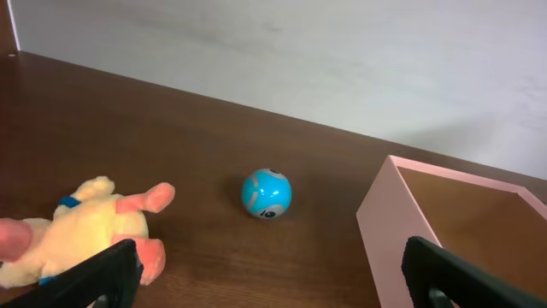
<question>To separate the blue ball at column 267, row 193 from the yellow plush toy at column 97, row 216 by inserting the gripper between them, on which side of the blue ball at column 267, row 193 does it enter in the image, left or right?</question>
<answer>Left.</answer>
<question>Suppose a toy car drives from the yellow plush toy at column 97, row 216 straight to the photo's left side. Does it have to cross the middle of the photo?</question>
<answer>No.</answer>
